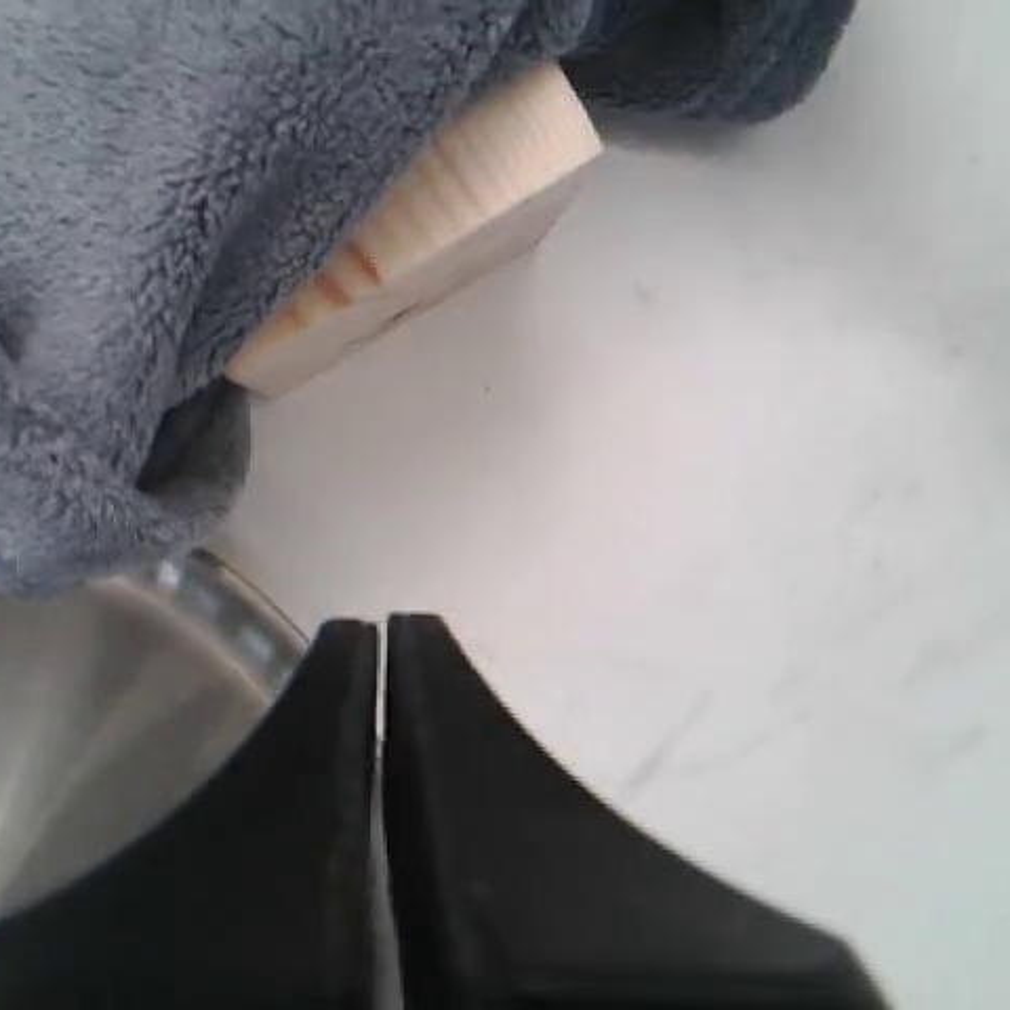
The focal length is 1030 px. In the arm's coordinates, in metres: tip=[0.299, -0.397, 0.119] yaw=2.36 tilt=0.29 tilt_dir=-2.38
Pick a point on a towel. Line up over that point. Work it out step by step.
Towel: pixel (5, 226)
Spot straight below the gripper: (373, 546)
Error right in the picture ≈ -0.061 m
Error up in the picture ≈ 0.065 m
Picture right, in the arm's axes = (cos(yaw), sin(yaw)) = (cos(2.36), sin(2.36)) = (-0.710, 0.704)
Picture up, in the arm's axes = (-sin(yaw), cos(yaw)) = (-0.704, -0.710)
Move = error right · picture right + error up · picture up = -0.061 · (-0.710, 0.704) + 0.065 · (-0.704, -0.710) = (-0.002, -0.089) m
Goal = tip + move = (0.299, -0.397) + (-0.002, -0.089) = (0.297, -0.486) m
Distance to move = √((-0.002)² + (-0.089)²) = 0.089 m
Lined up already (within 0.02 m)? 0.089 ≥ 0.02, so no
